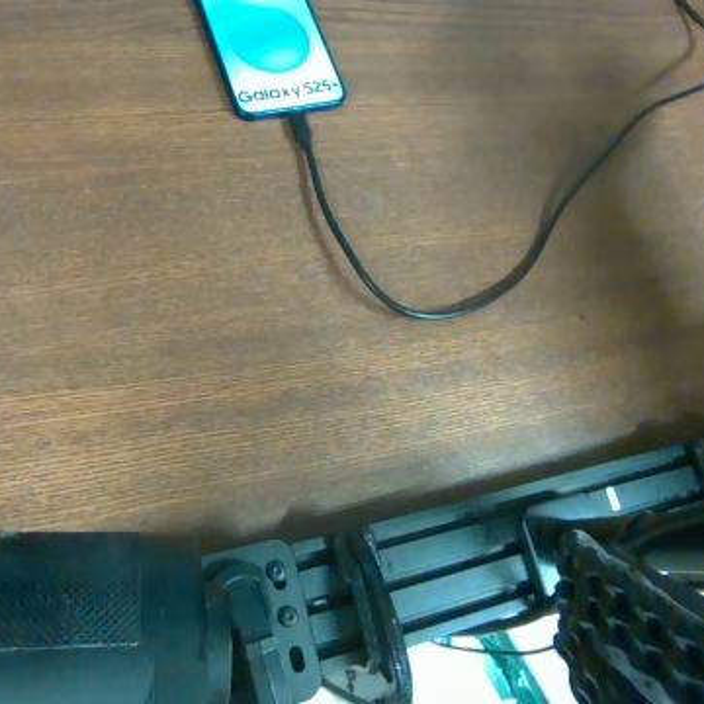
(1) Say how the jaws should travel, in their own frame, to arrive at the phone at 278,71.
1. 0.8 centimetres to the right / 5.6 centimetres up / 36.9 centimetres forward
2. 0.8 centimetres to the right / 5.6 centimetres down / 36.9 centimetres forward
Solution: 1
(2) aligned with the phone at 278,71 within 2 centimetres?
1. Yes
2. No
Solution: 2
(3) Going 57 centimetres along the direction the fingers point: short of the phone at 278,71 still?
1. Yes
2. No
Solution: 2
